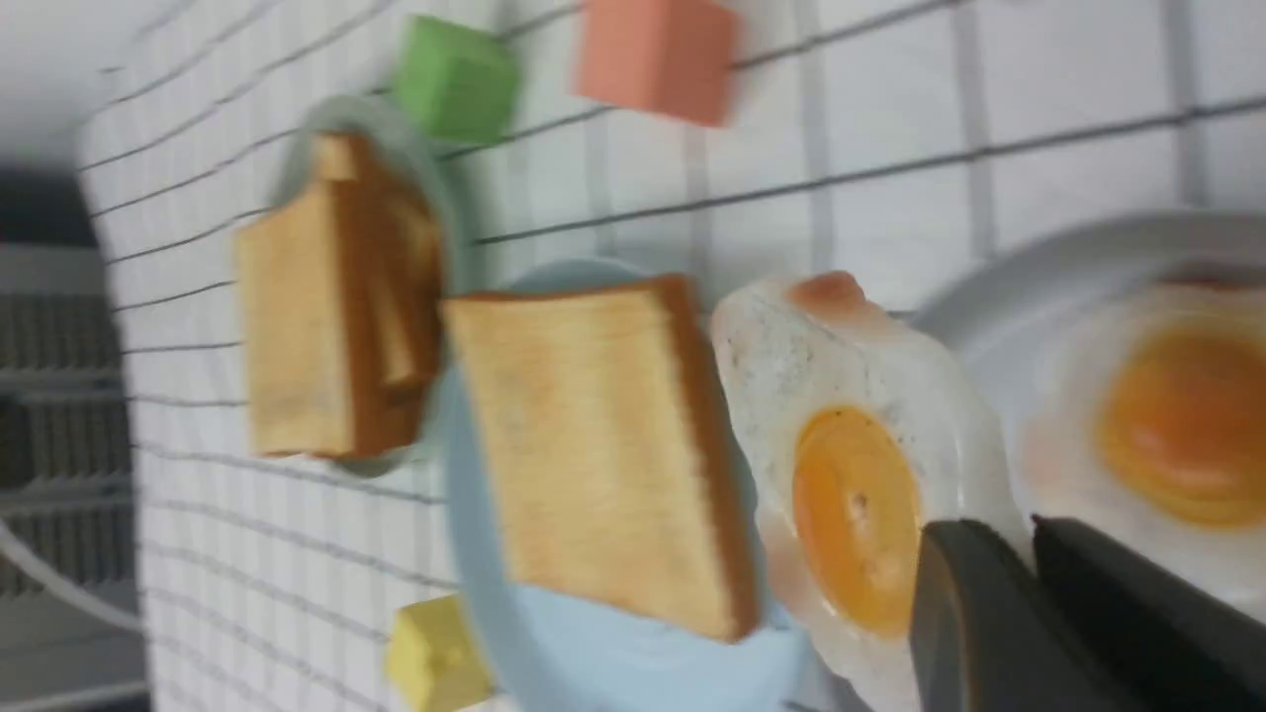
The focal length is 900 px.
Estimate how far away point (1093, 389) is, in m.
0.205
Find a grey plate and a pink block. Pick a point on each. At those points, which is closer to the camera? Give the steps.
Grey plate: at (995, 317), depth ~ 22.0 cm
Pink block: at (657, 52), depth ~ 25.9 cm
Comparison: 22.0 < 25.9
Closer to the camera: grey plate
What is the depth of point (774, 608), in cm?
27.8
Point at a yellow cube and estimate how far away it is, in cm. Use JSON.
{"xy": [437, 670], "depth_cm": 37.5}
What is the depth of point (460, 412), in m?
0.378
